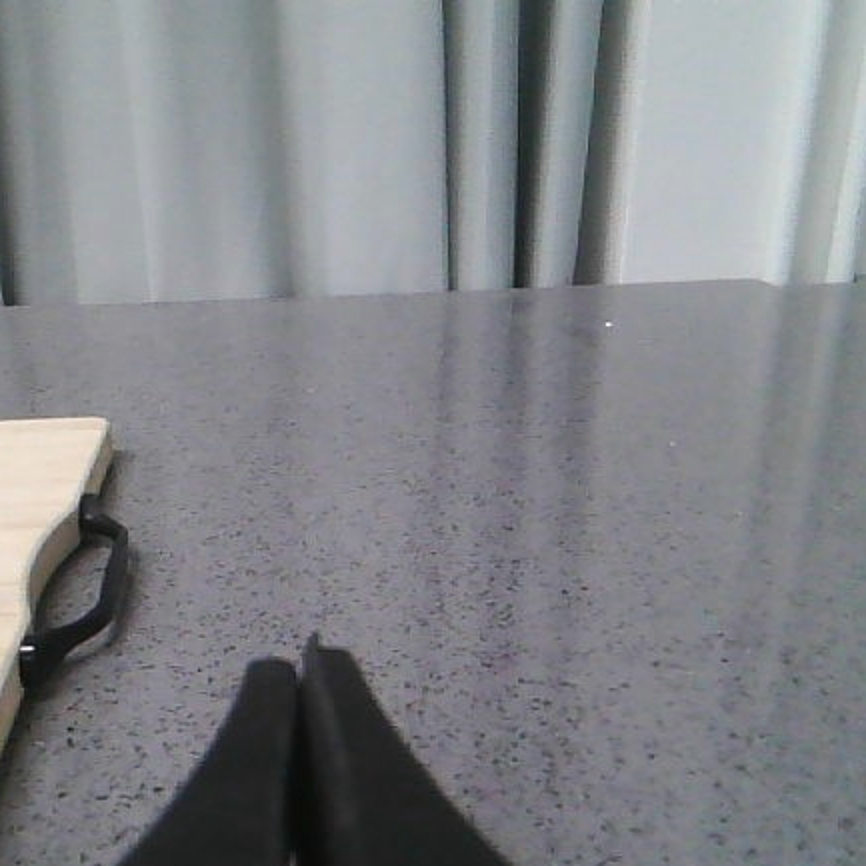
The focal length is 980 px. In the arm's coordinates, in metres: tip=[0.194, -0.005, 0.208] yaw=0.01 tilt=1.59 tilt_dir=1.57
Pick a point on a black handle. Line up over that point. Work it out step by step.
Black handle: at (85, 603)
Spot straight below the gripper: below the picture
Gap right in the picture ≈ -0.080 m
Gap up in the picture ≈ 0.199 m
Picture right, in the arm's axes = (cos(yaw), sin(yaw)) = (cos(0.01), sin(0.01)) = (1.000, 0.010)
Picture up, in the arm's axes = (-sin(yaw), cos(yaw)) = (-0.010, 1.000)
Move = gap right · picture right + gap up · picture up = -0.080 · (1.000, 0.010) + 0.199 · (-0.010, 1.000) = (-0.082, 0.198) m
Target = tip + move = (0.194, -0.005) + (-0.082, 0.198) = (0.112, 0.193) m
Length of the move = √((-0.082)² + 0.198²) = 0.214 m
Already lined up (within 0.02 m)? 0.214 ≥ 0.02, so no
